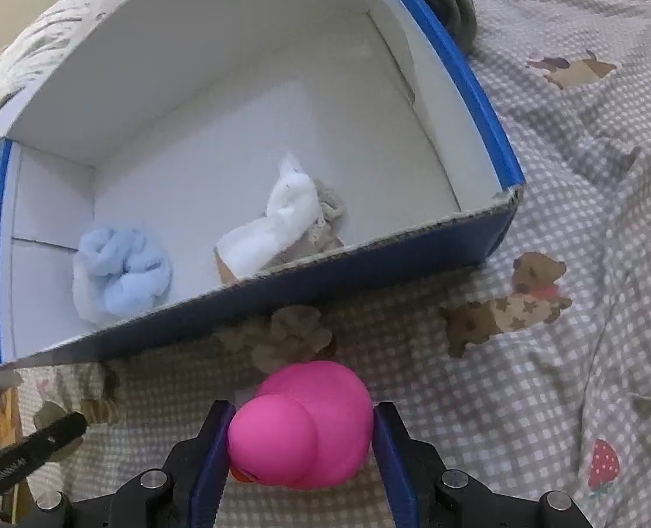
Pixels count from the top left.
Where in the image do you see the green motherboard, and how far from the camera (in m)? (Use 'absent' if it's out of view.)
absent

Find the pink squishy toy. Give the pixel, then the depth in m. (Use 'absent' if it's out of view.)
(x=303, y=425), 0.089 meters

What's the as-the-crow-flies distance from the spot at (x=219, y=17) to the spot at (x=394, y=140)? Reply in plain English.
From the spot at (x=219, y=17) to the spot at (x=394, y=140) it is 0.163 meters.

